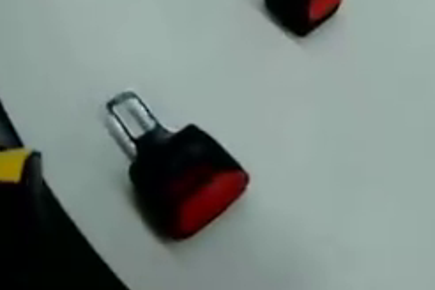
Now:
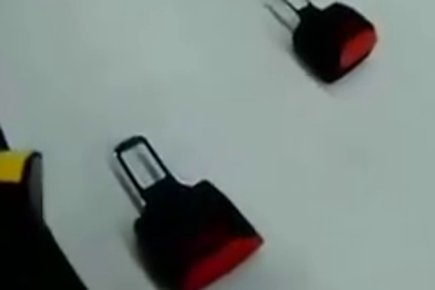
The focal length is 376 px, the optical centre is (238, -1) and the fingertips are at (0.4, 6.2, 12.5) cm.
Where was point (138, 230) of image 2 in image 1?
[132, 177]
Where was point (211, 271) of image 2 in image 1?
[202, 213]
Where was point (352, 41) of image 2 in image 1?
out of view
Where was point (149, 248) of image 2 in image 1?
[143, 194]
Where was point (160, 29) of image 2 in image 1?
out of view
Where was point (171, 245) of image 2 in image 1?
[163, 189]
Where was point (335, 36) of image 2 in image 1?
out of view
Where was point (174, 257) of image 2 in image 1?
[167, 200]
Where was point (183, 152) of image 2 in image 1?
[168, 103]
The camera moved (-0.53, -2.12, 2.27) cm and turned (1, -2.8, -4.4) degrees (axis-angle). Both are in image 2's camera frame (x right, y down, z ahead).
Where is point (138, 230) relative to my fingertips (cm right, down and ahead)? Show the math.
Match in image 1: (132, 177)
Lens distortion: too large to triangulate
Estimated depth ≈ 15.4 cm
Right of the camera ≈ -4.9 cm
Down from the camera ≈ 11.3 cm
Offset = (right, down, depth) - fingertips = (-4.9, 11.3, 15.4) - (0.4, 6.2, 12.5) = (-5.3, 5.1, 2.9) cm
Would closing now pinch that exact spot? no
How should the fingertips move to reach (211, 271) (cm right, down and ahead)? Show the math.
Match in image 1: (202, 213)
Lens distortion: too large to triangulate
Estimated depth ≈ 14.1 cm
Right of the camera ≈ -1.3 cm
Down from the camera ≈ 12.6 cm
Offset = (right, down, depth) - fingertips = (-1.3, 12.6, 14.1) - (0.4, 6.2, 12.5) = (-1.7, 6.4, 1.6) cm
Would closing now pinch that exact spot? no
